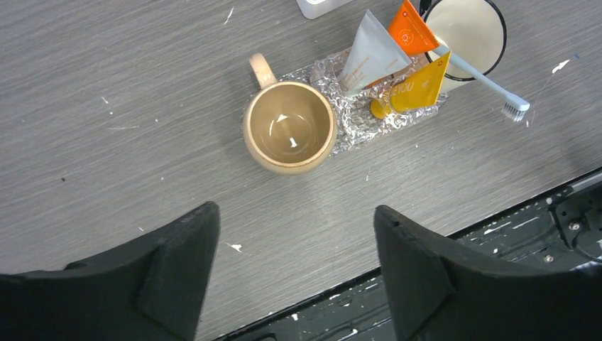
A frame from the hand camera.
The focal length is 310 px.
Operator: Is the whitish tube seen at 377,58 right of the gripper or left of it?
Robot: Right
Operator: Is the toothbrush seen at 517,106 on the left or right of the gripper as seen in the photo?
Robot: Right
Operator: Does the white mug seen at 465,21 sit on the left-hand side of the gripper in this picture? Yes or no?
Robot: No
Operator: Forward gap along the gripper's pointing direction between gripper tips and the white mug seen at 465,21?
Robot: 24.4 cm
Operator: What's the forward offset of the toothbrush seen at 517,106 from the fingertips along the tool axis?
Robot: 12.5 cm
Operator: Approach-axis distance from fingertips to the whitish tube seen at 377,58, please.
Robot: 14.9 cm
